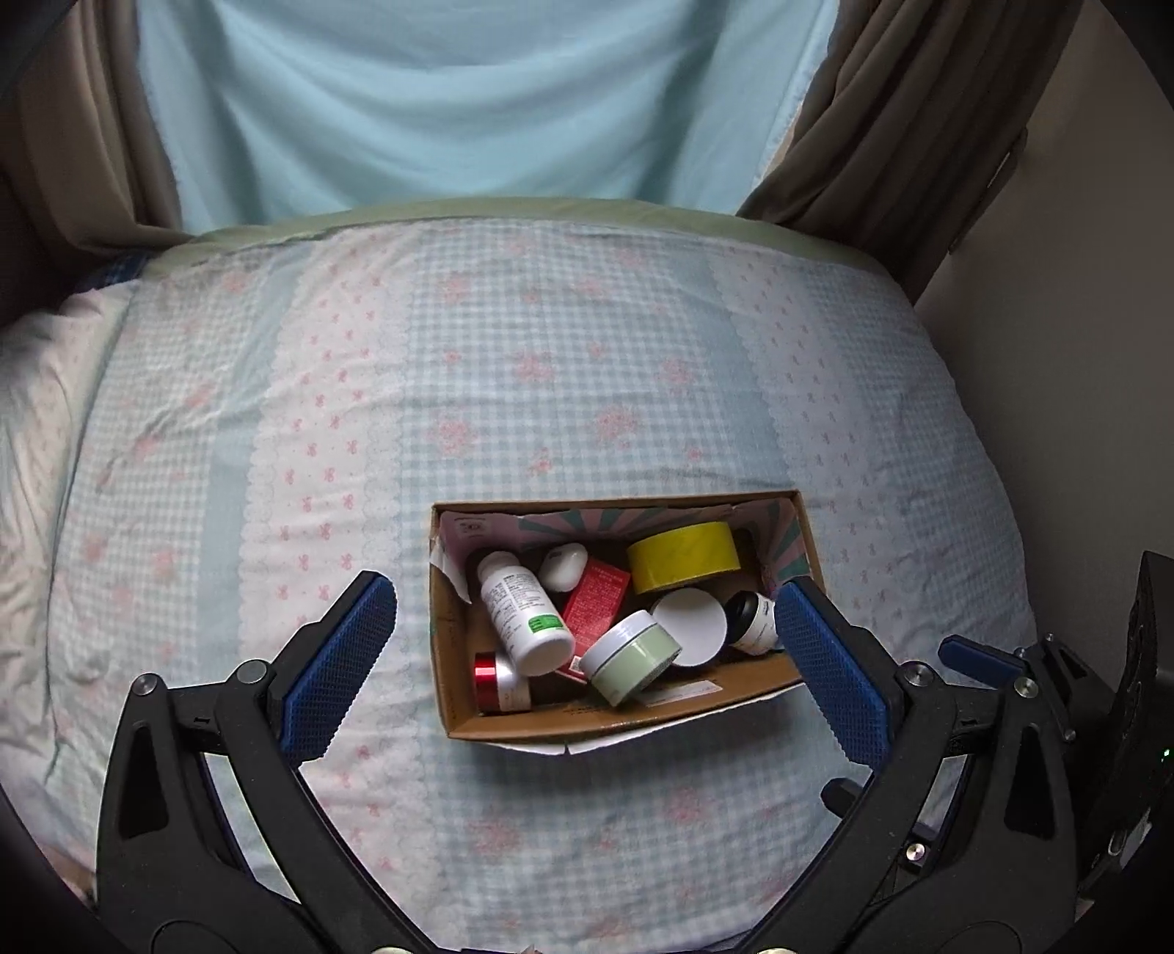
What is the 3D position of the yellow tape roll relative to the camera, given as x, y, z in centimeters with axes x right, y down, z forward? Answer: (7.9, 8.2, 34.0)
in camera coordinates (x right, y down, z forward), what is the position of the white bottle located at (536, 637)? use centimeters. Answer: (-3.5, 12.9, 29.3)
